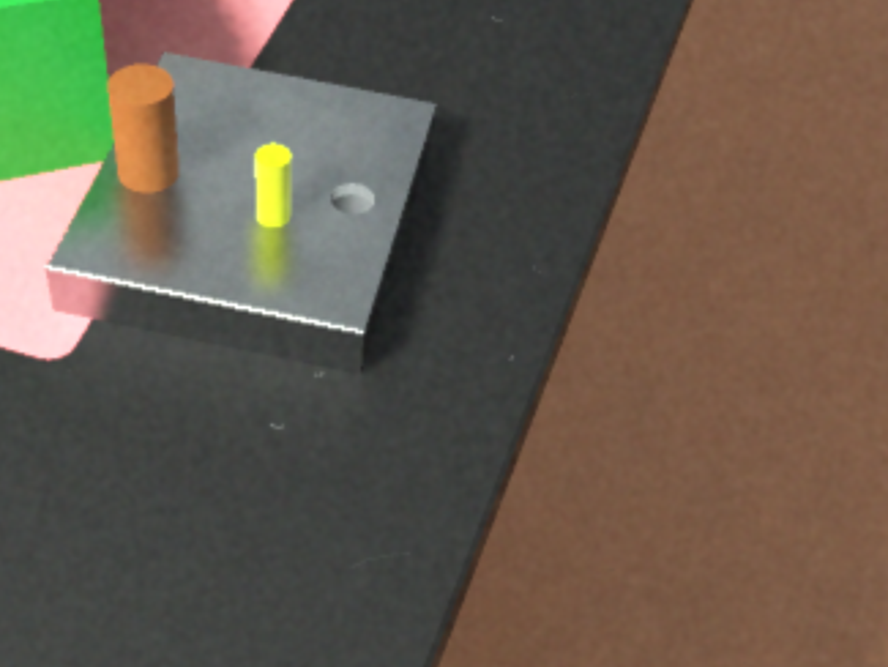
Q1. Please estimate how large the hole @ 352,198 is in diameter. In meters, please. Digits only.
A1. 0.018

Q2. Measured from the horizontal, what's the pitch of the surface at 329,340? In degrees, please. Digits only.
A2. 89

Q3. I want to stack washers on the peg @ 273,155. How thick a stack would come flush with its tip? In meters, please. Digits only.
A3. 0.032

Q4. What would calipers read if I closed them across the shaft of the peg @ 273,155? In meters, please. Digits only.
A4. 0.013

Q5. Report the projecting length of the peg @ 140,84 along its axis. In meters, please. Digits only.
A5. 0.045

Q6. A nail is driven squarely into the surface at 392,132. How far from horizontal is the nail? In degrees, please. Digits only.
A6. 90

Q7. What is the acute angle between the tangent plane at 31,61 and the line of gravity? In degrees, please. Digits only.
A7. 0

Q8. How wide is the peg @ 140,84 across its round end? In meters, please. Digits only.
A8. 0.025

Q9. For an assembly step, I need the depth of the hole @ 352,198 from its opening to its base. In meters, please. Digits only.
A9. 0.006

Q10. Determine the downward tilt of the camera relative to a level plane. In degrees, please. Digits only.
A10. 48

